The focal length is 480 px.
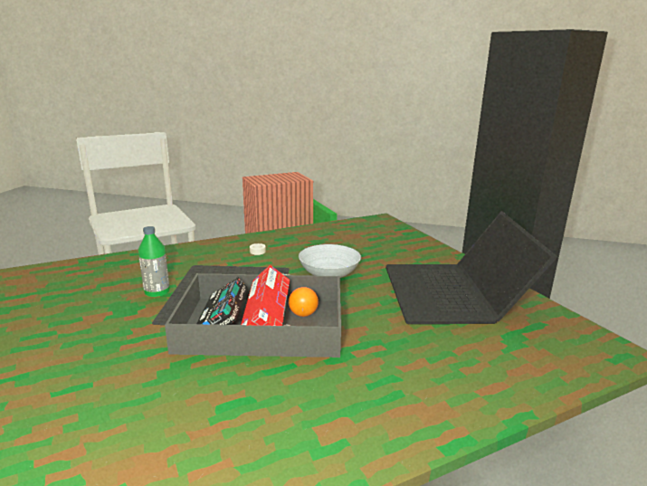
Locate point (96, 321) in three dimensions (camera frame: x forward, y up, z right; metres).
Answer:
(1.191, -0.195, -0.560)

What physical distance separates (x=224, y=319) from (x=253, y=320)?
3.23 inches

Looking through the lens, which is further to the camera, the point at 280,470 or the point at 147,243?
the point at 147,243

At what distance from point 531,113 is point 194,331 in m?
1.819

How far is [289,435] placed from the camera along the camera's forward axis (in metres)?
0.843

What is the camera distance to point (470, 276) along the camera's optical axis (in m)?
1.411

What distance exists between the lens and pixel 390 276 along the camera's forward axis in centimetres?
142.7

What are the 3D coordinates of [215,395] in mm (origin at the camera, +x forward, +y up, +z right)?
(939, -300, -211)

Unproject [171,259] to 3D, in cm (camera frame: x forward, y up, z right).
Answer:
(155.2, -5.3, -48.9)

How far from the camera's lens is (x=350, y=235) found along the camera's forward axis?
1.774 metres

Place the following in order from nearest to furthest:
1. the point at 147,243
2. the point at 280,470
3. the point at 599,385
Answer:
the point at 280,470 → the point at 599,385 → the point at 147,243

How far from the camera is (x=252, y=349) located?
1058 mm

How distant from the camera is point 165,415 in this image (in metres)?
0.887

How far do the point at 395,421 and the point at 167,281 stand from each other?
757 millimetres

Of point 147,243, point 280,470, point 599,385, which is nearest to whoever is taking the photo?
point 280,470

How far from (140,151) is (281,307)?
172.2cm

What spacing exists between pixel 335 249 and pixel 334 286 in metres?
0.266

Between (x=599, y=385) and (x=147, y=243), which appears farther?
(x=147, y=243)

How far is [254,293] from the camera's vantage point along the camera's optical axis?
3.796 ft

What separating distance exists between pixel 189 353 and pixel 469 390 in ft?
1.975

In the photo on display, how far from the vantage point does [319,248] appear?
152.6 centimetres

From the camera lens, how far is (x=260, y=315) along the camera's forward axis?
3.435 ft
